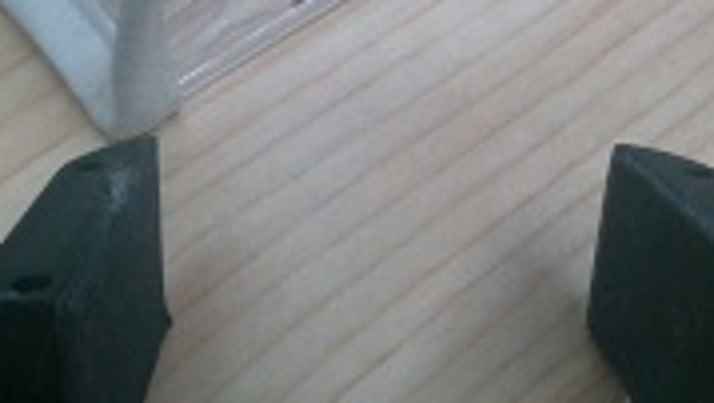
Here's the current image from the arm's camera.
<question>Is it the point at (x=412, y=137) or the point at (x=113, y=317) that's farther from the camera?</question>
<answer>point at (x=412, y=137)</answer>
<question>closer one? the point at (x=145, y=37) / the point at (x=209, y=1)</question>
<answer>point at (x=145, y=37)</answer>
<question>depth of the point at (x=436, y=365)
[mm] Leave out the unit.</question>
<answer>107</answer>
<question>Camera distance of the point at (x=412, y=233) (mm)? Leave out the unit.</question>
<answer>115</answer>
<question>Quick one: depth of the point at (x=241, y=29) (mm)? Leave out the unit.</question>
<answer>129</answer>
